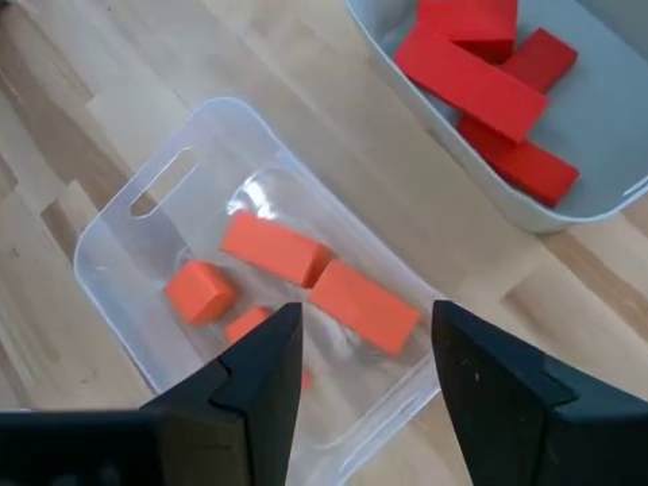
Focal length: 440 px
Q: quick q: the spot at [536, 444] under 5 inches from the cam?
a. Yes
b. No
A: a.
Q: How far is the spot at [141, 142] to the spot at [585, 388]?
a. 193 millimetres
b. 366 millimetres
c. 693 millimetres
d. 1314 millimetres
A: b.
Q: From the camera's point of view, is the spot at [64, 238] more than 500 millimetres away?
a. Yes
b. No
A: b.
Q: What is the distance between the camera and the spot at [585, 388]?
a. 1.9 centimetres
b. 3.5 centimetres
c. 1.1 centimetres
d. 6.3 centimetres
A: d.
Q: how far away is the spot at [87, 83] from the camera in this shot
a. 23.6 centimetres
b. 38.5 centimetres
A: b.
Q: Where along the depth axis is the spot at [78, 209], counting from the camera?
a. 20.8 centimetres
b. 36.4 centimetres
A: b.
